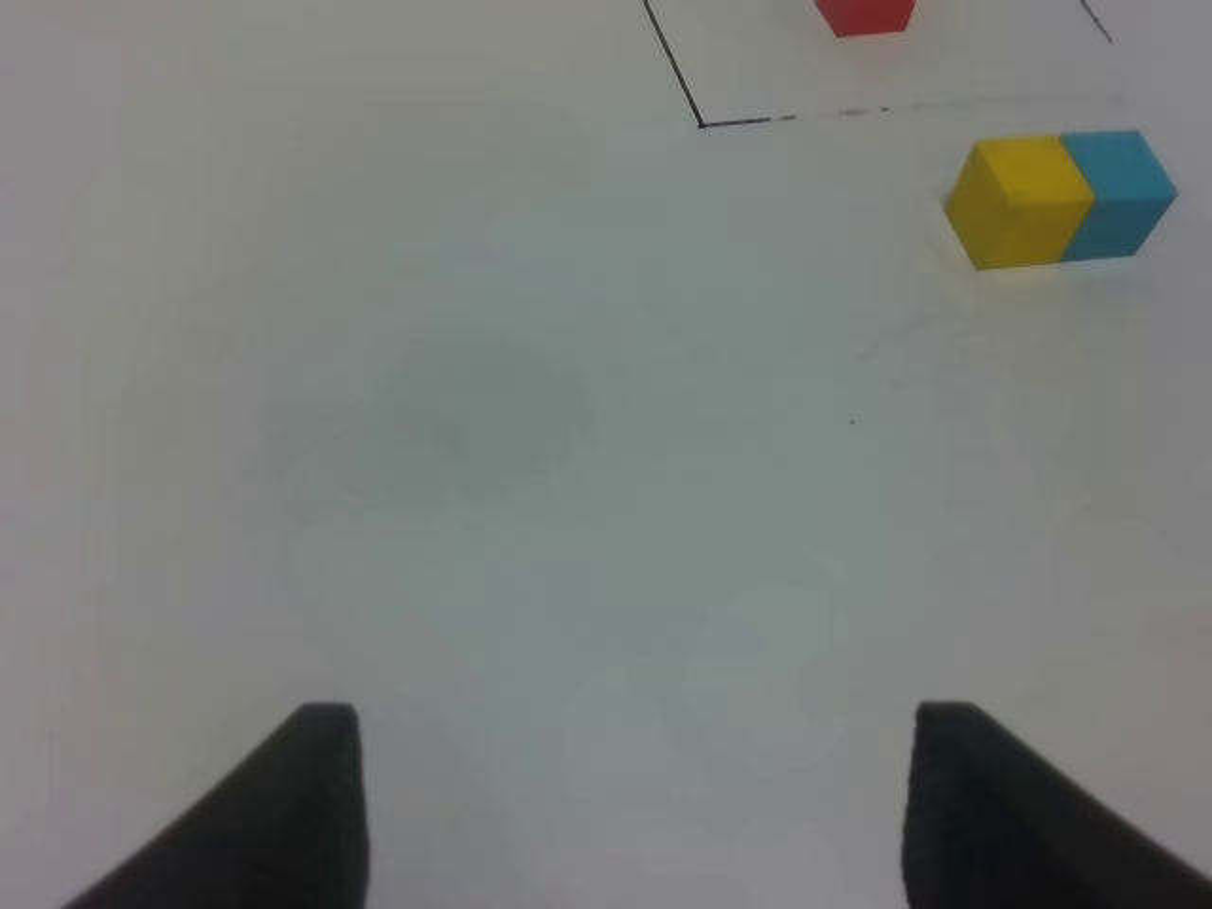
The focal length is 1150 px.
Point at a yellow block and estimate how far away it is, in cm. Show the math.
Position in the image: (1019, 199)
Edges: (947, 206), (1092, 197)
Size in the image = √((1092 − 947)² + (206 − 197)²) = 145 px
Real size ≈ 5.9 cm
Depth = focal length × real size / size in the image = 1150 × 5.9 / 145 = 46.8 cm
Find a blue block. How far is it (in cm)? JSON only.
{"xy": [1123, 190], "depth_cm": 46.7}
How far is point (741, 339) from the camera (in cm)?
45.2
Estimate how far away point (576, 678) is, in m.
0.365
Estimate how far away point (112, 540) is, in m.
0.379
